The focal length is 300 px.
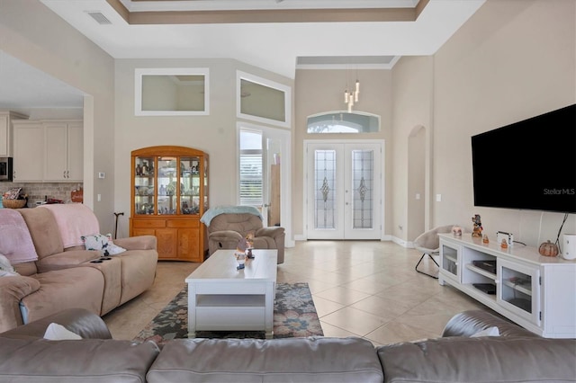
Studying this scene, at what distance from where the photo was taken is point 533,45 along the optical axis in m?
3.03

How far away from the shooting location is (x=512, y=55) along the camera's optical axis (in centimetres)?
331

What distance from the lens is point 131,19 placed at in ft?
13.7

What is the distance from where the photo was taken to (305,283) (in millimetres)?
3902

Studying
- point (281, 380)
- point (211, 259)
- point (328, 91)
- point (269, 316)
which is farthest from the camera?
point (328, 91)

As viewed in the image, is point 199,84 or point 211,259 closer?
point 211,259

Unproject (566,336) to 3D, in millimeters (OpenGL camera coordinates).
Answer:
(2188, -1142, -2359)

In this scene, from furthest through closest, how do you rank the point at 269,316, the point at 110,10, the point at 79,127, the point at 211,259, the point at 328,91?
the point at 328,91, the point at 79,127, the point at 110,10, the point at 211,259, the point at 269,316

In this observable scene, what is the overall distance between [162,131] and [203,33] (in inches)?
72.3

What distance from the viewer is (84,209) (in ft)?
11.8

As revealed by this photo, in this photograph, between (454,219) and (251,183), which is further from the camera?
(251,183)

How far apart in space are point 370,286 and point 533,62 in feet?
9.84

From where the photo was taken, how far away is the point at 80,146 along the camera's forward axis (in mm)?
5207

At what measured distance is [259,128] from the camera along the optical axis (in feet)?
19.1

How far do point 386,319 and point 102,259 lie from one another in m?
2.88

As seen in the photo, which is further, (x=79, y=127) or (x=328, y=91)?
(x=328, y=91)

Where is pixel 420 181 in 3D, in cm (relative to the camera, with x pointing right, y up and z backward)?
(276, 22, -625)

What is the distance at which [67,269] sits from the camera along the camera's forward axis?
2.69m

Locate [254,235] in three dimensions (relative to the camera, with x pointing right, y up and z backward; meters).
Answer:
(-0.53, -0.69, -4.76)

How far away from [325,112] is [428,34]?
9.56ft

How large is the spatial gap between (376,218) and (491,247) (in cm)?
412

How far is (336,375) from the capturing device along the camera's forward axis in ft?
2.37

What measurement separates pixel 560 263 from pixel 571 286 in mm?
200
